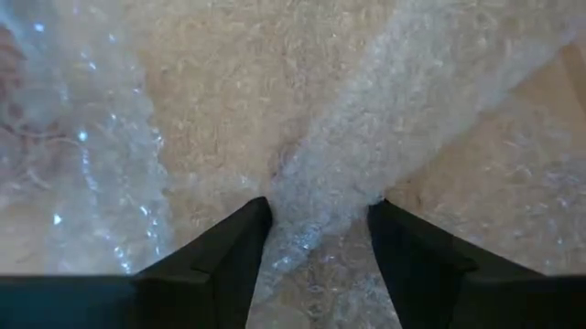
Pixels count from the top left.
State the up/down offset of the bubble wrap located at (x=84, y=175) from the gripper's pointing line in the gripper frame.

up: 1.5 centimetres

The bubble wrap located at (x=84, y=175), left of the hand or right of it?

left

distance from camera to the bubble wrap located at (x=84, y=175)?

10.7 centimetres

